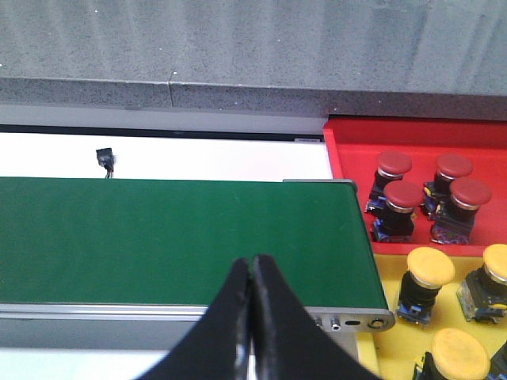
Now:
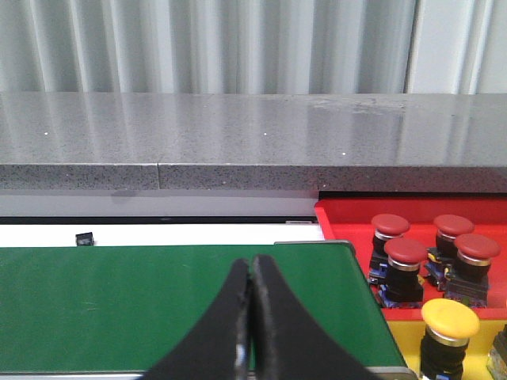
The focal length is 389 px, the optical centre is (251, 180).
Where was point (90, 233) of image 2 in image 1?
[109, 149]
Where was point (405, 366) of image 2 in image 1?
[386, 307]
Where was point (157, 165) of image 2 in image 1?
[168, 84]
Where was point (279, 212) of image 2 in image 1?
[289, 130]
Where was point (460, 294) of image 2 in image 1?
[446, 230]
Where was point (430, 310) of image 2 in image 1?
[414, 259]
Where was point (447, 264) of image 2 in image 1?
[441, 201]
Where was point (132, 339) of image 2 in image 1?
[163, 275]
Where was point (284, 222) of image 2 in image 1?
[293, 140]
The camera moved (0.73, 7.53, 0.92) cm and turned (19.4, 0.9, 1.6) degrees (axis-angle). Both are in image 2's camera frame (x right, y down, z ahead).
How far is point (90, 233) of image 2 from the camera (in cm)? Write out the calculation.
Same point in image 1: (109, 149)
Lens distortion: small
Corrected for the turn = (109, 149) rotated by (-19.4, -0.9, -1.6) degrees = (98, 288)
Disparity in y = 288 - 233 = 55 px
Pixels from centre = 288 - 180 = 108 px
Depth = (focal length * move down - pixels from centre * move ahead) / disparity = (389 * 7.53 - 108 * 0.92) / 55 = (2929.17 - 99.36) / 55 = 2829.81 / 55 = 51.5 cm
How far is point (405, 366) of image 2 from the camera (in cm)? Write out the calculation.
Same point in image 1: (386, 307)
Lens distortion: small
Corrected for the turn = (386, 307) rotated by (-19.4, -0.9, -1.6) degrees = (411, 472)
Disparity in y = 472 - 366 = 106 px
Pixels from centre = 472 - 180 = 292 px
Depth = (focal length * move down - pixels from centre * move ahead) / disparity = (389 * 7.53 - 292 * 0.92) / 106 = (2929.17 - 268.64) / 106 = 2660.53 / 106 = 25.1 cm
